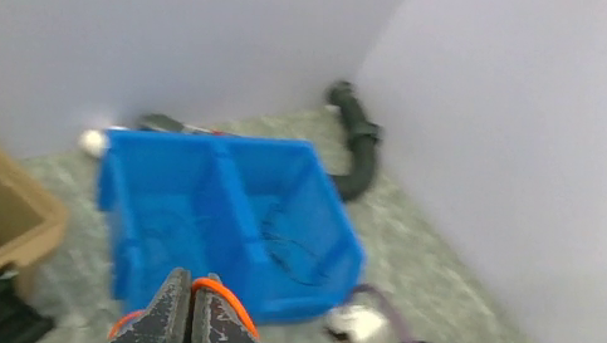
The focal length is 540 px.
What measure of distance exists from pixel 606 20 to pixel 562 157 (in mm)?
190

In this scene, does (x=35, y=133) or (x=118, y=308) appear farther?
(x=35, y=133)

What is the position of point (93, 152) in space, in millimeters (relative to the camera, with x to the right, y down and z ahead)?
(-301, -28, 750)

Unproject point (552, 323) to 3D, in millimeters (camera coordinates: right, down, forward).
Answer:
(393, 245, 912)

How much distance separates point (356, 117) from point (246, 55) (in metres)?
0.269

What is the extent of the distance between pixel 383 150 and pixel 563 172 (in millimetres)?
320

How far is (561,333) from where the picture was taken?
907 millimetres

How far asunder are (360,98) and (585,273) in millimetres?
488

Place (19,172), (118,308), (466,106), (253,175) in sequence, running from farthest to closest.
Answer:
(466,106) > (253,175) > (118,308) > (19,172)

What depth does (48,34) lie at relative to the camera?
1.982 ft

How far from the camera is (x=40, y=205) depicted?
47.2 cm

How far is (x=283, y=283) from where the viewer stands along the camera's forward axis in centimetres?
75.5

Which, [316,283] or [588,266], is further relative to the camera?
[588,266]

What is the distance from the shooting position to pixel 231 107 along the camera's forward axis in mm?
929

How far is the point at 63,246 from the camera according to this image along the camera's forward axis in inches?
25.15

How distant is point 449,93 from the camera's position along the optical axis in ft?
3.186

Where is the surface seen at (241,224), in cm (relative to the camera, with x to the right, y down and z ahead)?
(-7.5, 6.3, 64.5)

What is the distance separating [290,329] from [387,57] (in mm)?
557

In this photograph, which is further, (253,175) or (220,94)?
(220,94)

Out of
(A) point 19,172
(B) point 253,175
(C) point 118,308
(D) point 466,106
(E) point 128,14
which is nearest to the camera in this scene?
(A) point 19,172

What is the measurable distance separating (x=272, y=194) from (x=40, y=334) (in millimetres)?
482

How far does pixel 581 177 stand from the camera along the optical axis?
0.849 meters

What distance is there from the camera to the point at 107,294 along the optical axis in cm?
62.4
